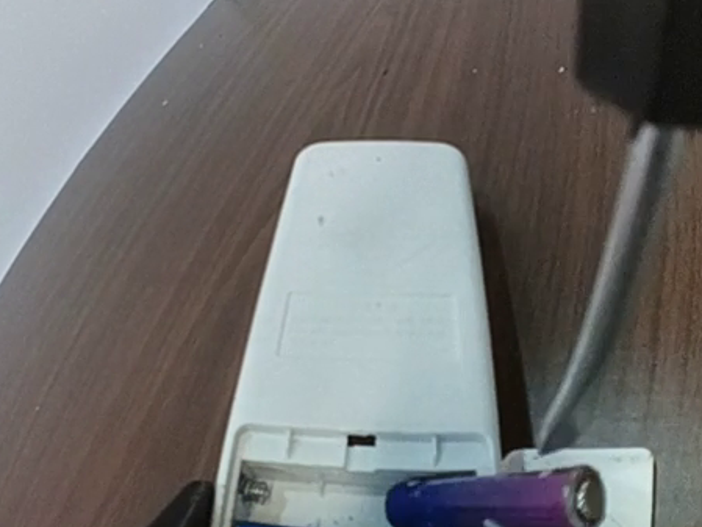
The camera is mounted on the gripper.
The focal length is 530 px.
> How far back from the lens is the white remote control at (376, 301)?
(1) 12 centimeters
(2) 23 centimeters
1
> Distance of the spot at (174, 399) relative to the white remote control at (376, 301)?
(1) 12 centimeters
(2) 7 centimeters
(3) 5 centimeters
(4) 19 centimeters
1
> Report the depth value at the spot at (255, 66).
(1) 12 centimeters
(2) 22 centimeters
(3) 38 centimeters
3
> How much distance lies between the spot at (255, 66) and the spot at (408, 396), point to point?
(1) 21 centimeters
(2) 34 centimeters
2
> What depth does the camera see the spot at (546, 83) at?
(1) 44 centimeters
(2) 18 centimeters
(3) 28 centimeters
2
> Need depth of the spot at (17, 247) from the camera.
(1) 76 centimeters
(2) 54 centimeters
2
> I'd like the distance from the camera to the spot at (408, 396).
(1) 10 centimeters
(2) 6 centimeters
1
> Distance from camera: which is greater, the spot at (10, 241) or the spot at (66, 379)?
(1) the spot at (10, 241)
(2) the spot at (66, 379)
1
